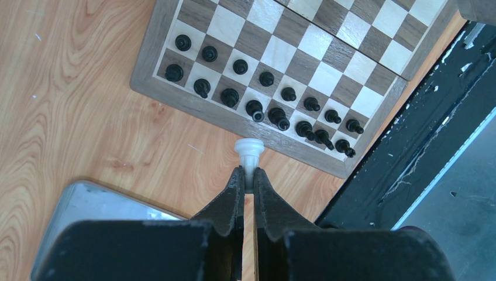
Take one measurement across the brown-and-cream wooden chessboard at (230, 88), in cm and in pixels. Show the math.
Actual span ≈ 30.9 cm
Endpoints: (133, 88), (403, 88)
Span in the image = 403 - 133 = 270 px
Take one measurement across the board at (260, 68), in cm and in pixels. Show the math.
Actual span ≈ 28.6 cm
Endpoints: (150, 22), (383, 121)
Span in the image = √((383 - 150)² + (121 - 22)²) = 253 px
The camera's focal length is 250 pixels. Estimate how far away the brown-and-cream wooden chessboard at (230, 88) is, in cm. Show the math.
Depth = focal length × actual span / span in the image = 250 × 30.9 / 270 = 28.6 cm
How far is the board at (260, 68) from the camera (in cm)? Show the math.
Depth = focal length × actual span / span in the image = 250 × 28.6 / 253 = 28.3 cm
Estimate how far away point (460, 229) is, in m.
0.431
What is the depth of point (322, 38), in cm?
27.0
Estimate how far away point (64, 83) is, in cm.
27.8
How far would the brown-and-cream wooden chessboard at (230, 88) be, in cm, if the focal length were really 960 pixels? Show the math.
Depth = focal length × actual span / span in the image = 960 × 30.9 / 270 = 109.9 cm
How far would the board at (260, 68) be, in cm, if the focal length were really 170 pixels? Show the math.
Depth = focal length × actual span / span in the image = 170 × 28.6 / 253 = 19.2 cm
